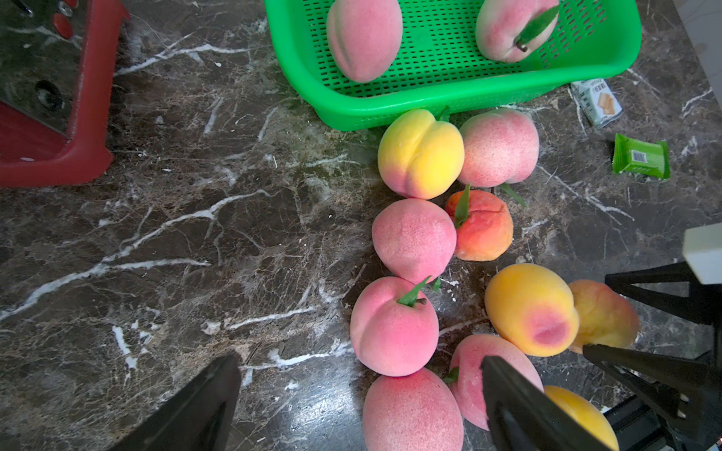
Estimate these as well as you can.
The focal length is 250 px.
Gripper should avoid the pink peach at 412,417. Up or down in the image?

up

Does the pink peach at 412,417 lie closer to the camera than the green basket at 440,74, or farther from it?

closer

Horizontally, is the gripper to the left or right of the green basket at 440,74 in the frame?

left

